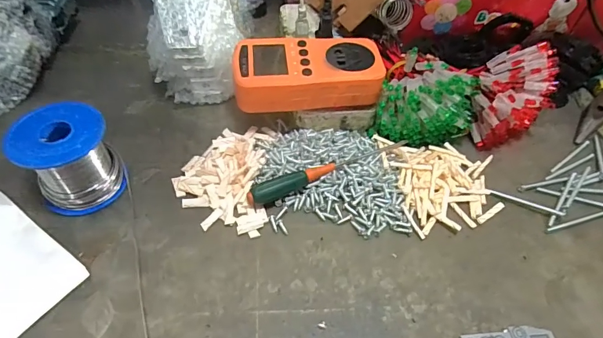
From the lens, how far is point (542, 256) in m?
0.30

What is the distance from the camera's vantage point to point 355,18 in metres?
0.41

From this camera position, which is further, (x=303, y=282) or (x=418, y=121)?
(x=418, y=121)

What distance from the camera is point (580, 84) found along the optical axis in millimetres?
432

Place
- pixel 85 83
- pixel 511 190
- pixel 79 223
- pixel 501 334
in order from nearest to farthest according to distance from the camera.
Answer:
pixel 501 334, pixel 79 223, pixel 511 190, pixel 85 83

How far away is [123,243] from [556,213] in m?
0.34

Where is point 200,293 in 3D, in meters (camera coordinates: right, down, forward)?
(-0.070, 0.086, 0.268)

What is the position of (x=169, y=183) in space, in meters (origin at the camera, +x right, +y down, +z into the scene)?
(-0.109, 0.012, 0.322)

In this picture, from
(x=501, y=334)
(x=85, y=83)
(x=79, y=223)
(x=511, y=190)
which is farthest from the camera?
(x=85, y=83)

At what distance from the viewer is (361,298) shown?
27.4 cm

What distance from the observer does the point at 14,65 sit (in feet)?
1.16

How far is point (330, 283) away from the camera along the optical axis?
0.28 m

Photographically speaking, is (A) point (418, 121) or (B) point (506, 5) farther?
(B) point (506, 5)

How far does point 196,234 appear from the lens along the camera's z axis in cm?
29.8

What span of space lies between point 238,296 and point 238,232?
48 millimetres

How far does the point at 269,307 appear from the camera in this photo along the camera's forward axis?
0.27 m

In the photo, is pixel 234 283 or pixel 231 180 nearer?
pixel 234 283

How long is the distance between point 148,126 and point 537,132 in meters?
0.38

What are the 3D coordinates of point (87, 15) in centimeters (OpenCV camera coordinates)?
(-26.0, -18.7, 47.2)

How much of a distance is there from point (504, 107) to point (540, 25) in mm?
182

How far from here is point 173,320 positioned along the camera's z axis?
256mm

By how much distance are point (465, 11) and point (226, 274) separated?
37.1cm

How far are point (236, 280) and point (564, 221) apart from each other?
26.6 centimetres
